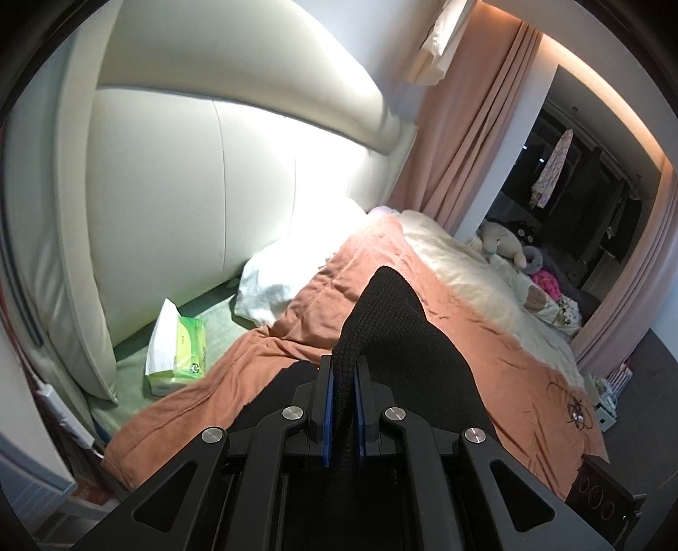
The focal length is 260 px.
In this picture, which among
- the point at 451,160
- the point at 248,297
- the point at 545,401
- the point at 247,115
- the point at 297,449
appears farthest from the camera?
the point at 451,160

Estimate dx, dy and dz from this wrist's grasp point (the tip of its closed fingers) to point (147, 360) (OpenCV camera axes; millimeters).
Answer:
(-268, 59, 154)

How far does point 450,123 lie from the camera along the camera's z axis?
1231 mm

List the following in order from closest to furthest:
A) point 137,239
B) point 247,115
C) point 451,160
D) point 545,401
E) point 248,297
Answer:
point 137,239, point 247,115, point 248,297, point 545,401, point 451,160

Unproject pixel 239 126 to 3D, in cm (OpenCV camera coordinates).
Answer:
(-16.9, -28.1, 35.0)

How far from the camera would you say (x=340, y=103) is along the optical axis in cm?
60.1

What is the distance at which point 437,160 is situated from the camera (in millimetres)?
1360

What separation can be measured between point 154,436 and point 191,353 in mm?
141

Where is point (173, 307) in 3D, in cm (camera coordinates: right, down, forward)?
(-26.3, 2.1, 35.3)

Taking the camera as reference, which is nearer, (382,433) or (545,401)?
(382,433)

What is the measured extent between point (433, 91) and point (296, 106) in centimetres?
130.1

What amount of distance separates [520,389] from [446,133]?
142.0cm

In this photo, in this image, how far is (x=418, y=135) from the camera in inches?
53.60

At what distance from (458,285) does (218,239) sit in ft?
3.02

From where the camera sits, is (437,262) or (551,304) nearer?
(437,262)

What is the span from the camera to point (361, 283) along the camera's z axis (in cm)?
51.9

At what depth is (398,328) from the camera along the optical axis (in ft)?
0.48

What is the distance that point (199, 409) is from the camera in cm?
30.5

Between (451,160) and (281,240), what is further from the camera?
(451,160)

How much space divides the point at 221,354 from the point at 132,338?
17.2cm

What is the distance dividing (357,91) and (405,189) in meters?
0.97

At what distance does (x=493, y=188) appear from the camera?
1366mm

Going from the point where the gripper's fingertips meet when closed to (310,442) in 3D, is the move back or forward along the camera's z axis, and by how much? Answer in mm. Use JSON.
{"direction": "back", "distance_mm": 61}

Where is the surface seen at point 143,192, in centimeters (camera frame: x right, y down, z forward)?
(-25.4, -13.1, 24.8)

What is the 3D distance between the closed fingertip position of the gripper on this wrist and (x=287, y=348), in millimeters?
364

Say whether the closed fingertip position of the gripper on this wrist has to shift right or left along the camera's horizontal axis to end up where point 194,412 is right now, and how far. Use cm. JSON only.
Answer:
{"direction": "left", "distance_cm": 20.2}

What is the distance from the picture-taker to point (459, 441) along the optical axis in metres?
0.06
